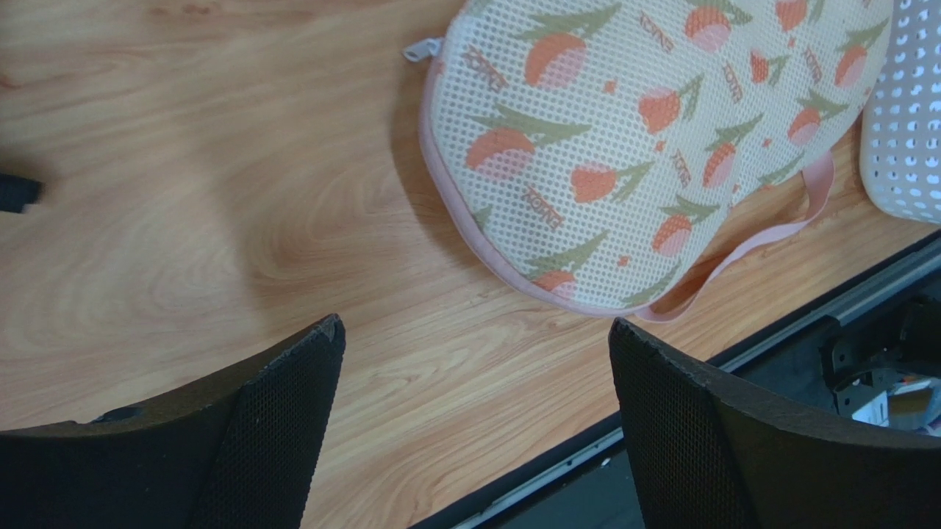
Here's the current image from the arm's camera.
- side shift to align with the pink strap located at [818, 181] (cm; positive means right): +24.4
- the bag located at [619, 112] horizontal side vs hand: right
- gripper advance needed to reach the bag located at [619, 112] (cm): 11.1
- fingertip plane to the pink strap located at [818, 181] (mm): 187
